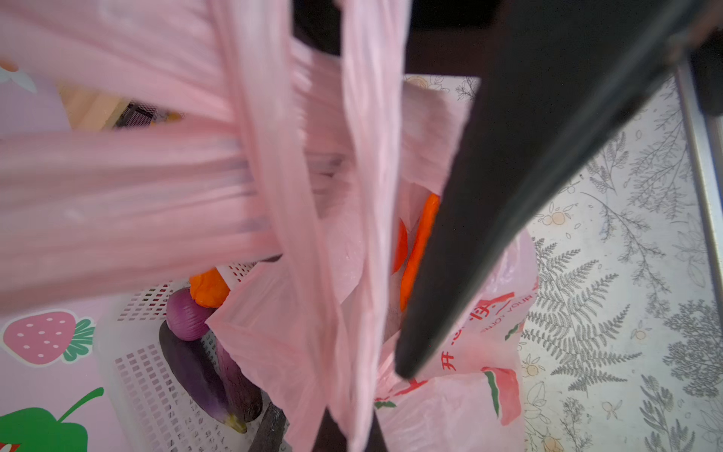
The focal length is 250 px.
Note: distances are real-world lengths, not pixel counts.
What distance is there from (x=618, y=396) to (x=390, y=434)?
25.1 centimetres

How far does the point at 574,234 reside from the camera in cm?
26.5

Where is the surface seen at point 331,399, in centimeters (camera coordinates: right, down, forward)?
(-0.6, 4.4, 7.3)

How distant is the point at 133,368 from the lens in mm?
379

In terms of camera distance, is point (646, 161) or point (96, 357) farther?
point (96, 357)

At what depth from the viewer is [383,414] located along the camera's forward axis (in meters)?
0.168

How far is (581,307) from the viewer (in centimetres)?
26.0

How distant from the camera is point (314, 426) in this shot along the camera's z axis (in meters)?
0.120

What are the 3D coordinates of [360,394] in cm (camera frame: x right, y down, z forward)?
(0.3, 4.5, 7.7)

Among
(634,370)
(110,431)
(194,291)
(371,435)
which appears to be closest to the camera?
(371,435)

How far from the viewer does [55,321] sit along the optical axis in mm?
355

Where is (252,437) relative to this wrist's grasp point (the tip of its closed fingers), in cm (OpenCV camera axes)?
(-14.8, 23.3, 28.9)

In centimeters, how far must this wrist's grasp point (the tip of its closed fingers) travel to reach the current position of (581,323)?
29.2

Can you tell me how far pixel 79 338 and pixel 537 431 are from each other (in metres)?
0.617

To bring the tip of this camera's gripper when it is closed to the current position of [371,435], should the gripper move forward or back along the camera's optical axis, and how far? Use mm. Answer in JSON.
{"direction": "back", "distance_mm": 31}

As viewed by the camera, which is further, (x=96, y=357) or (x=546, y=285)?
(x=96, y=357)

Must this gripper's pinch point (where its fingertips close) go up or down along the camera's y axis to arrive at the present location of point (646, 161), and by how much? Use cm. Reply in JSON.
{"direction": "up", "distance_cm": 12.0}

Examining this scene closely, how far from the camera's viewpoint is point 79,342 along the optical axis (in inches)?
14.77

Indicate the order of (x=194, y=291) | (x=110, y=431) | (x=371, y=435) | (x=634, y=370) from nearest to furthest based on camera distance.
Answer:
1. (x=371, y=435)
2. (x=634, y=370)
3. (x=194, y=291)
4. (x=110, y=431)

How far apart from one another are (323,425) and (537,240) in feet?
0.984

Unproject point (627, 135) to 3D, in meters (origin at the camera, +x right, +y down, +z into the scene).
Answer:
(0.278, -0.095, 0.253)

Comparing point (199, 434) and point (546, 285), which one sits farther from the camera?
point (199, 434)

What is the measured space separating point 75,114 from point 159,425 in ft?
1.289

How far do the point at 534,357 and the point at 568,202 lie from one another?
159 millimetres

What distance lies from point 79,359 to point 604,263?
68.6cm

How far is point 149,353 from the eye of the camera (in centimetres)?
40.1

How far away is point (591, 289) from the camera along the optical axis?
25.8cm
